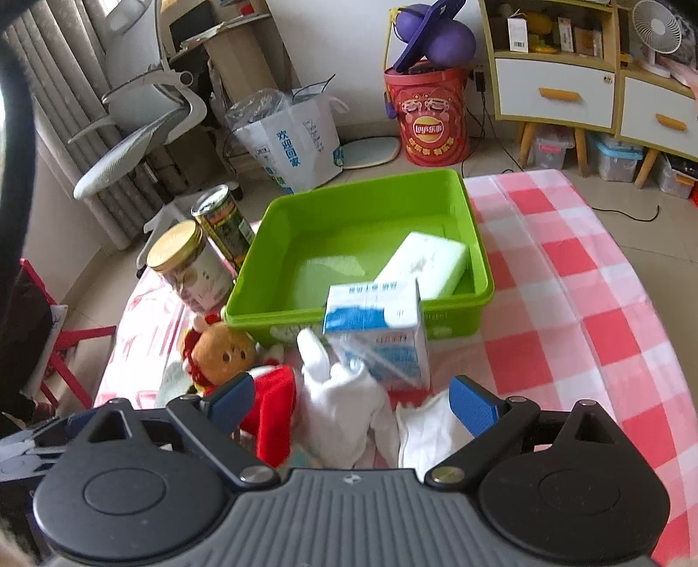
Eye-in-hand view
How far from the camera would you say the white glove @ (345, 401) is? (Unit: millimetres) The white glove @ (345, 401) is at a depth of 218 mm.
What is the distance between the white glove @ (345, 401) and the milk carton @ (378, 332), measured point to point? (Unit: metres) A string stretched from the white glove @ (345, 401) to the milk carton @ (378, 332) would measure 0.055 m.
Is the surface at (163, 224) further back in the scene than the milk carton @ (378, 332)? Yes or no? Yes
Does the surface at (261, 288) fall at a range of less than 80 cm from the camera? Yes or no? Yes
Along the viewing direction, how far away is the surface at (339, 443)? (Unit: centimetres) The surface at (339, 443) is at a depth of 22.4 cm.
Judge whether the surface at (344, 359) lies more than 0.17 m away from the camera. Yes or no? Yes
